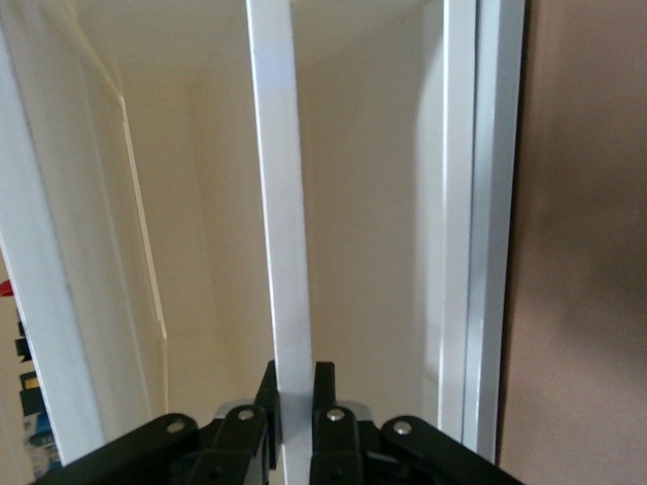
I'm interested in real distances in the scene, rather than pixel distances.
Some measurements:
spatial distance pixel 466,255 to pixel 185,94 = 32.2 cm.
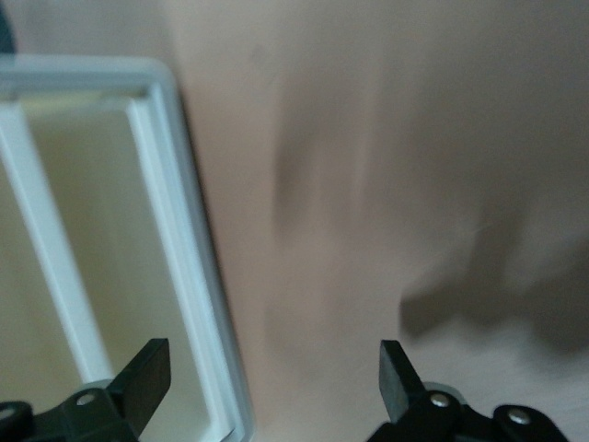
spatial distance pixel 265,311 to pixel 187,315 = 6.6 cm.
